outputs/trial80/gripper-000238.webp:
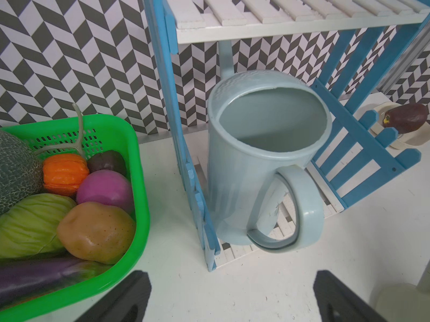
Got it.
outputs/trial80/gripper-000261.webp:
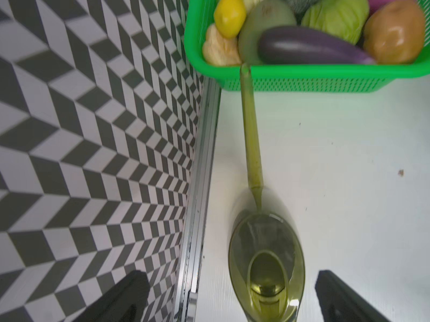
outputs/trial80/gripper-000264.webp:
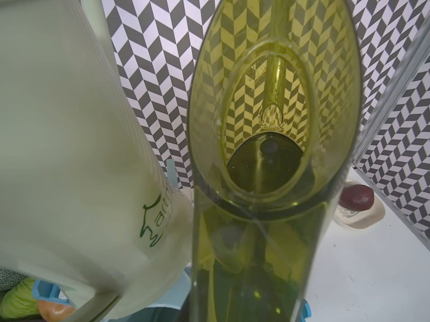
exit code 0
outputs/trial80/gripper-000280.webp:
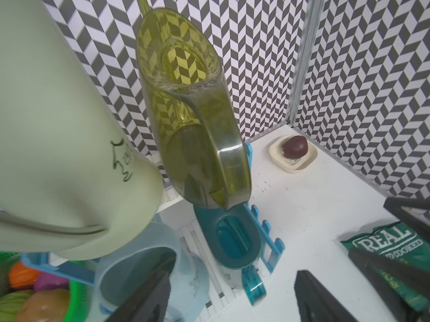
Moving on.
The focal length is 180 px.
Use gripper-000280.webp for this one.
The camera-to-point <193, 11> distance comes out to 414 millimetres.
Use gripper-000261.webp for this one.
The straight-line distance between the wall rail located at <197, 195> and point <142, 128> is 172 millimetres.
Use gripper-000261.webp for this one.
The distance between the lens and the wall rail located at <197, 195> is 365 millimetres.
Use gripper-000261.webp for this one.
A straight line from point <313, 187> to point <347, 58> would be 189 millimetres long.
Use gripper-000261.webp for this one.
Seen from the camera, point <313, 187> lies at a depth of 316 millimetres.
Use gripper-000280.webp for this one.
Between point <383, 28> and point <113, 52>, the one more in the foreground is point <113, 52>.
